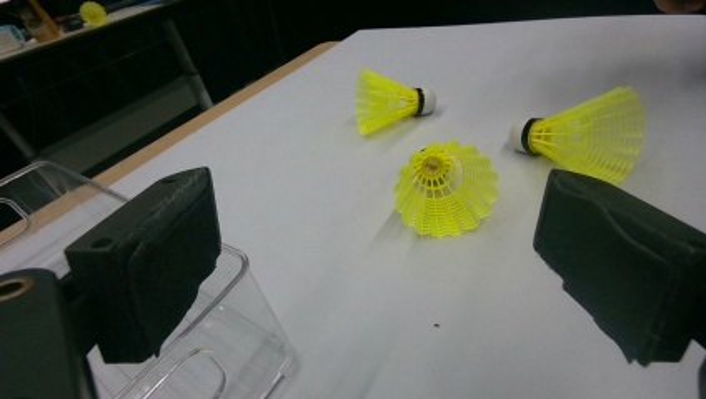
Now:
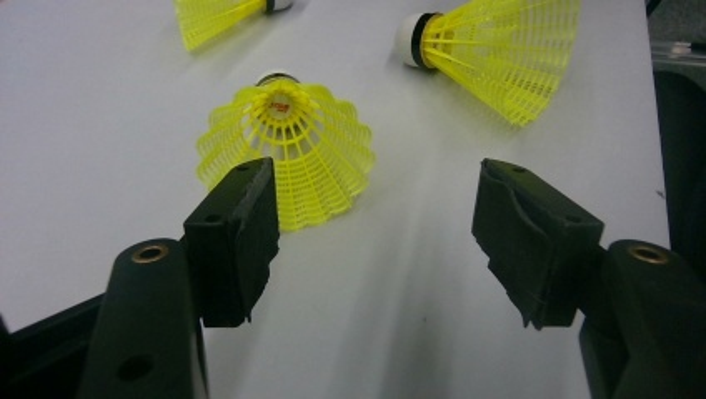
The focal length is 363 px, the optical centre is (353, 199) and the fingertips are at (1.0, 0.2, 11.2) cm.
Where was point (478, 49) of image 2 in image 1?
[570, 137]
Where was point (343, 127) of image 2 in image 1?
[477, 176]
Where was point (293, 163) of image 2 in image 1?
[438, 200]
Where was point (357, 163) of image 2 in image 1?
[484, 199]
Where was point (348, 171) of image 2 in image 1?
[477, 204]
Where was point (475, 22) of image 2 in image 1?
[568, 123]
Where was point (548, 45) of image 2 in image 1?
[623, 141]
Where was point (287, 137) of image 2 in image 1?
[434, 185]
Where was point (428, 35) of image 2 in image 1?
[534, 131]
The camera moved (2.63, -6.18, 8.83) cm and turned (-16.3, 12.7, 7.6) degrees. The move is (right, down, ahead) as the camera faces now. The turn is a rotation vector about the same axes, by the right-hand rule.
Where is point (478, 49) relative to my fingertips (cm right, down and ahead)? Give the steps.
Match in image 1: (570, 137)
Lens distortion: small
Without the rotation = (570, 137) rotated by (16.3, -12.7, -7.6) degrees = (471, 10)
Disparity in y = 10 - 49 = -39 px
Pixels from centre = 10 - 199 = -189 px
Depth = (focal length × move down - pixels from centre × move ahead) / disparity = (363 × (-6.18) - (-189) × 8.83) / (-39) = (-2243.34 - (-1668.87)) / (-39) = -574.47 / (-39) = 14.7 cm
Right of the camera = (x - centre x) × depth / focal length = (478 - 353) × 14.7 / 363 = 5.1 cm
Down from the camera = (y - centre y) × depth / focal length = (49 - 199) × 14.7 / 363 = -6.1 cm
Offset = (right, down, depth) - fingertips = (5.1, -6.1, 14.7) - (1.0, 0.2, 11.2) = (4.1, -6.3, 3.5) cm
Is that point where the fingertips would close? no
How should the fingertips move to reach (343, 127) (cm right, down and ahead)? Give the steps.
Match in image 1: (477, 176)
Lens distortion: small
Without the rotation = (477, 176) rotated by (16.3, -12.7, -7.6) degrees = (386, 60)
Disparity in y = 60 - 127 = -67 px
Pixels from centre = 60 - 199 = -139 px
Depth = (focal length × move down - pixels from centre × move ahead) / disparity = (363 × (-6.18) - (-139) × 8.83) / (-67) = (-2243.34 - (-1227.37)) / (-67) = -1015.97 / (-67) = 15.2 cm
Right of the camera = (x - centre x) × depth / focal length = (343 - 353) × 15.2 / 363 = -0.4 cm
Down from the camera = (y - centre y) × depth / focal length = (127 - 199) × 15.2 / 363 = -3.0 cm
Offset = (right, down, depth) - fingertips = (-0.4, -3.0, 15.2) - (1.0, 0.2, 11.2) = (-1.4, -3.2, 4.0) cm
Is that point where the fingertips would close? no
